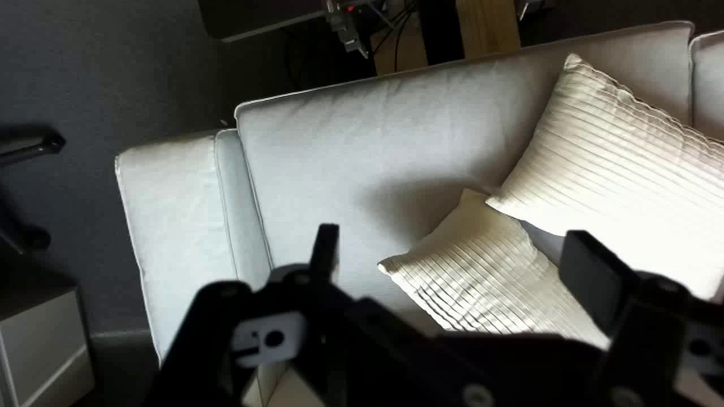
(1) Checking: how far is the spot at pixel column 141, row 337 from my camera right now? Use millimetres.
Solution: 1624 mm
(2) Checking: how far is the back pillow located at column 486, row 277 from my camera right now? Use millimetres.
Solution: 696 mm
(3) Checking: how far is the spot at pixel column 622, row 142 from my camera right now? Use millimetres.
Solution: 648 mm
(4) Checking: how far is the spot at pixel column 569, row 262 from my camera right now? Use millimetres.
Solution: 155 mm
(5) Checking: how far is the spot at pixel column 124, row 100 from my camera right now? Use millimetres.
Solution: 1463 mm
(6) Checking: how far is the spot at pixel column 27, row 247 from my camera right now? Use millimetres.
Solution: 1585 mm
